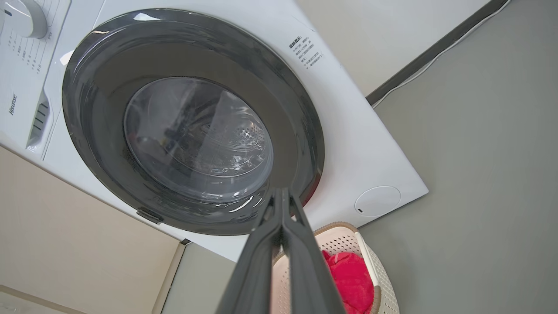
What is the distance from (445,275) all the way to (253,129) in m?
0.466

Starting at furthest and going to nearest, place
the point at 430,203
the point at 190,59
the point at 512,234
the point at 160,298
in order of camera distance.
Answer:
1. the point at 160,298
2. the point at 430,203
3. the point at 512,234
4. the point at 190,59

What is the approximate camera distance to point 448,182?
0.493m

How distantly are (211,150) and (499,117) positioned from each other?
0.682 metres

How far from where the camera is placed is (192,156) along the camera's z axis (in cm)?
46.8

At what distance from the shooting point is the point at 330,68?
326 mm

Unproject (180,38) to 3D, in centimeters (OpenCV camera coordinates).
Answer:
(-12.3, -15.1, 26.6)

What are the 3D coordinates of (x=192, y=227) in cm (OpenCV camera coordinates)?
(-21.4, 17.8, 53.2)

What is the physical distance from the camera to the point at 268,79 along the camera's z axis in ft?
0.978

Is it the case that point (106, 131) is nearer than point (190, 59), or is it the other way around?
point (190, 59)

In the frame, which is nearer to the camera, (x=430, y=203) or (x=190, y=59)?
(x=190, y=59)

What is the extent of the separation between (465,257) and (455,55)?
0.654 meters

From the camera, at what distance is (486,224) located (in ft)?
1.303

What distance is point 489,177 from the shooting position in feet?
1.441

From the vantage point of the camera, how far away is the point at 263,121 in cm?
34.9

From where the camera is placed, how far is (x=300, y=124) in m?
0.341

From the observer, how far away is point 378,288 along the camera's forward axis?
1.124 ft

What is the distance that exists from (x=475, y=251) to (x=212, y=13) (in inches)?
23.64

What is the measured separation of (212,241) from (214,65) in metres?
0.517

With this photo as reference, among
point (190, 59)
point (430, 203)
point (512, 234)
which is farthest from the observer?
point (430, 203)

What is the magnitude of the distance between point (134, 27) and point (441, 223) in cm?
64.9

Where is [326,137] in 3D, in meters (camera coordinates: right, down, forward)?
(0.090, -0.037, 0.397)

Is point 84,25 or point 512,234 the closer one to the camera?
point 84,25
